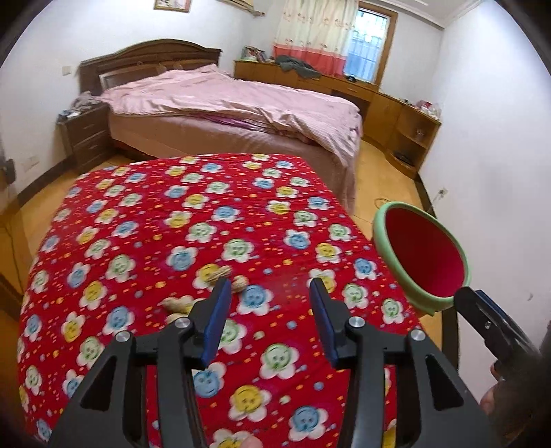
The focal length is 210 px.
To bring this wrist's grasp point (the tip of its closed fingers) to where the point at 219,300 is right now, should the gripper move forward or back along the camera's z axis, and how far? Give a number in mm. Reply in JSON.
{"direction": "back", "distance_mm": 37}

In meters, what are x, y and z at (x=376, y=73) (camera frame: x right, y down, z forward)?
(1.619, -2.407, 2.341)

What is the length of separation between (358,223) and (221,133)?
97.5cm

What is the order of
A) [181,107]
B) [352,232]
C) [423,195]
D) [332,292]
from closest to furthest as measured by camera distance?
[332,292]
[352,232]
[181,107]
[423,195]

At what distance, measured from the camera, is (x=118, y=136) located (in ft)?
3.890

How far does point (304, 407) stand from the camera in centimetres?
14.3

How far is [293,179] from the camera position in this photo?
419 millimetres

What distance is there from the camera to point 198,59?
1.990m

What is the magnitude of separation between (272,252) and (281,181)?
18.1 cm

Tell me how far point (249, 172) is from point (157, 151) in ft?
3.463

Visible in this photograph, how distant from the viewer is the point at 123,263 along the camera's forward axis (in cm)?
21.8

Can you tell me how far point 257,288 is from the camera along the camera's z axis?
0.233 m

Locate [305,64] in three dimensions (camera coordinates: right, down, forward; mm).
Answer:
(502, -2504, 2512)

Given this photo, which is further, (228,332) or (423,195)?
(423,195)

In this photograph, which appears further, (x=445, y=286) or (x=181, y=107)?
(x=181, y=107)

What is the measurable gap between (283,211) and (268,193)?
0.167 ft

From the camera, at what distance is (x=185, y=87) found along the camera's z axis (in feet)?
4.795

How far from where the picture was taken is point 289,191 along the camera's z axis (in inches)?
15.10

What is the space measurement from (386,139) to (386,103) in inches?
20.26

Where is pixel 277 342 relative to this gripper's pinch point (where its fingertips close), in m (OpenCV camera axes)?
(0.004, 0.080, 0.060)

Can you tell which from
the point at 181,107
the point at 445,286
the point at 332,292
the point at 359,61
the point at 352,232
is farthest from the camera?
the point at 359,61

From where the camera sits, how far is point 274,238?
0.294m

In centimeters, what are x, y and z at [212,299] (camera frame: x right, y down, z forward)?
(-2.8, 3.3, 9.2)

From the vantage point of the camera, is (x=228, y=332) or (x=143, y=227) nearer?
(x=228, y=332)

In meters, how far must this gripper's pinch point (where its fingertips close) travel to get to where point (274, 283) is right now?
0.115

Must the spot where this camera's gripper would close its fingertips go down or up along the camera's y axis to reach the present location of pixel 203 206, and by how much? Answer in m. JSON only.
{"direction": "up", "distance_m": 0.068}

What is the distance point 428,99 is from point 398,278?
10.428 ft
